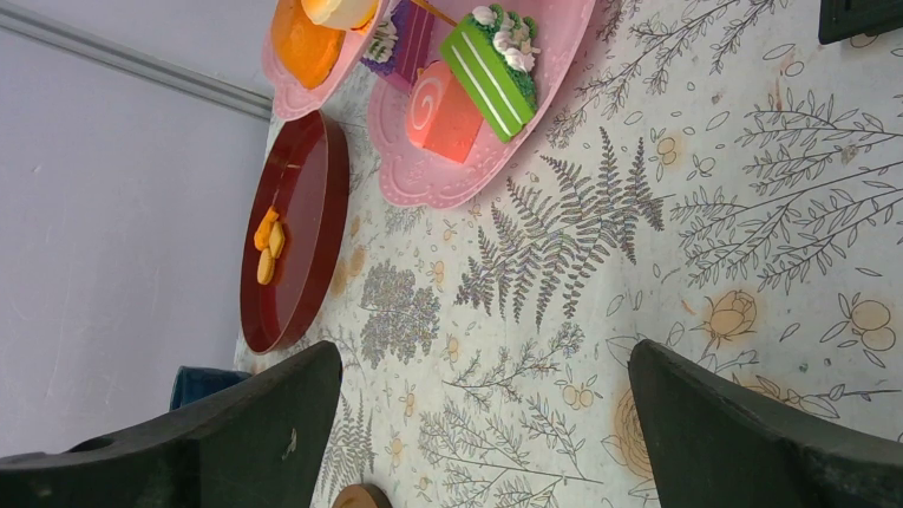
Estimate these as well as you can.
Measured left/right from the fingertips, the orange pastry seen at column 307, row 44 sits 10 centimetres to the left.
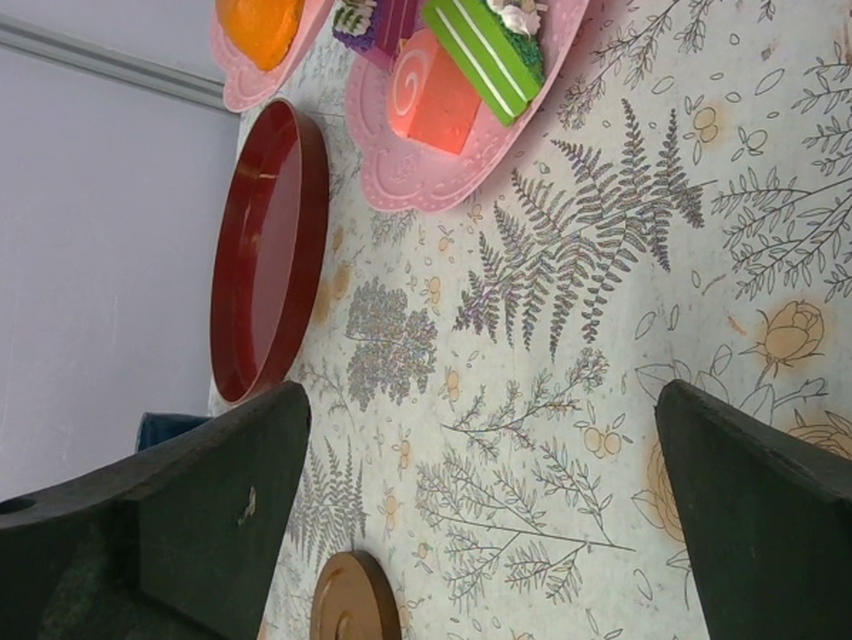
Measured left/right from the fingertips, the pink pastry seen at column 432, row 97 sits 3 centimetres to the left.
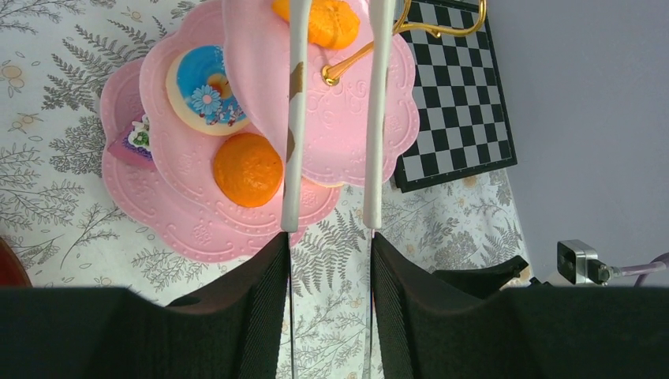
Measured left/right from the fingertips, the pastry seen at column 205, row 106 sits 9 centimetres to the left.
